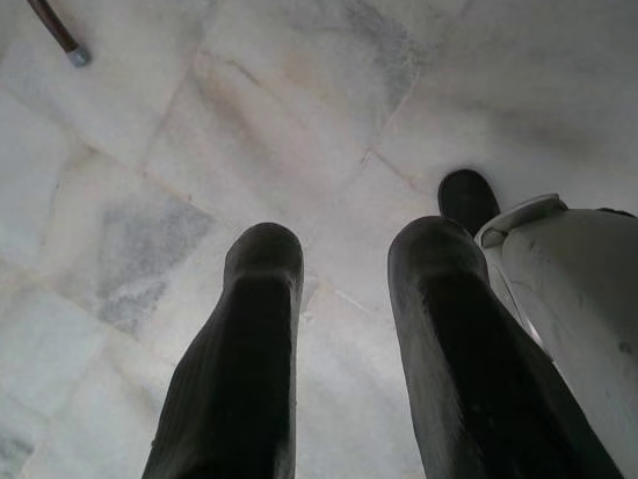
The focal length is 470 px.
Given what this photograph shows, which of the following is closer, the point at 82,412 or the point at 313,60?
the point at 313,60

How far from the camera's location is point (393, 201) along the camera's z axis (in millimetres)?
609

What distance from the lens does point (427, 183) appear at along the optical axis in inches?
23.47

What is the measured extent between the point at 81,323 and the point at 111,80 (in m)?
0.368

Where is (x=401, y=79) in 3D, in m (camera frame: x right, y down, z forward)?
(0.105, -0.202, 0.593)

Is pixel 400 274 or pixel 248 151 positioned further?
pixel 248 151

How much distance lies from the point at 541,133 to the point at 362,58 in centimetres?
23.8

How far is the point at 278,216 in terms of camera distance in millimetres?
639

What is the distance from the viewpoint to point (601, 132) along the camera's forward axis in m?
0.556

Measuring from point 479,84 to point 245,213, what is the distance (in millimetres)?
343

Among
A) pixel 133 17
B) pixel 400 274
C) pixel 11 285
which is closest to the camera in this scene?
pixel 400 274

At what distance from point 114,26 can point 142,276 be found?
35.0 cm

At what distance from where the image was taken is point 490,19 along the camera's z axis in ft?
1.834

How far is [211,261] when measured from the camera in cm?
66.7

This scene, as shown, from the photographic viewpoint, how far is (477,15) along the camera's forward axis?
1.842ft

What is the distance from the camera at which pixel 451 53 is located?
1.887 ft

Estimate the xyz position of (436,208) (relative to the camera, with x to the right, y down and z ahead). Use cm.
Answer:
(14.9, -4.0, 60.2)

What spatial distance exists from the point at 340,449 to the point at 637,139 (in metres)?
0.560

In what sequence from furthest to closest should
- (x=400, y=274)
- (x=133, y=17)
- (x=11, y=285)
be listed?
1. (x=11, y=285)
2. (x=133, y=17)
3. (x=400, y=274)

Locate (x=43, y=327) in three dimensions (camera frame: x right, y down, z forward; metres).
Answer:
(-0.435, 0.139, 0.741)

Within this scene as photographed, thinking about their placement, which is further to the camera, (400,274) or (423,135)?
(423,135)

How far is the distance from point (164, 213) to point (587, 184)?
1.812 feet

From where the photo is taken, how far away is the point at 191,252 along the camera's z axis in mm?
670
